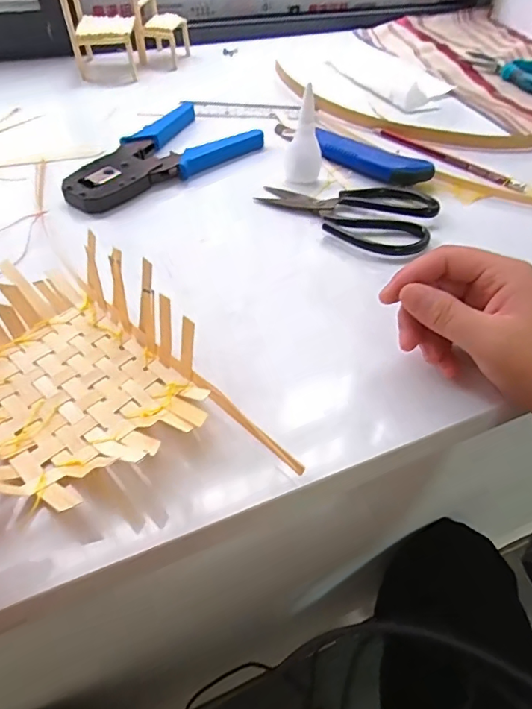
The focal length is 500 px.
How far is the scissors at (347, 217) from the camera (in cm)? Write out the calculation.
Edges: (255, 201), (437, 201)
Physical size across the view ≈ 15.8 cm
Size in pixels = 437 − 255 = 182 px
Depth = focal length × physical size / size in pixels = 500 × 15.8 / 182 = 43.4 cm
